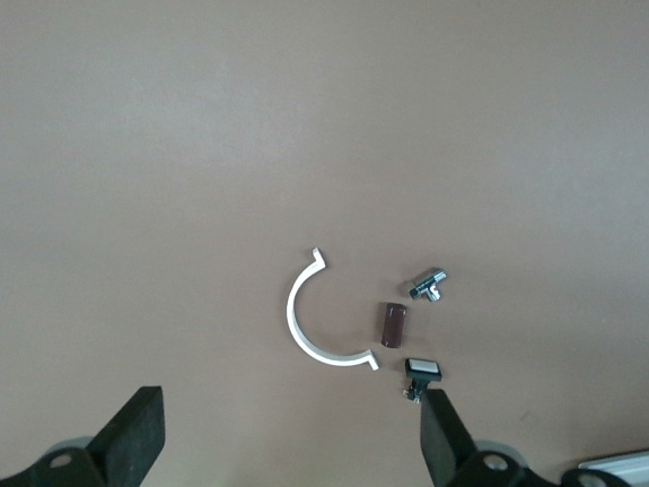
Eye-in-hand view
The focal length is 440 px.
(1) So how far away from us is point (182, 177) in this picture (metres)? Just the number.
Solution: 0.645
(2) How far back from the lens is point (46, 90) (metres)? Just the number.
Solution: 0.636
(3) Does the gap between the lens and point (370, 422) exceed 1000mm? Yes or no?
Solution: No.
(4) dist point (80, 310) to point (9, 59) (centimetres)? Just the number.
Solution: 38.5
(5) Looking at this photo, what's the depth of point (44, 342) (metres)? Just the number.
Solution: 0.689
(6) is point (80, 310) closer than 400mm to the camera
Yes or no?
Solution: No.
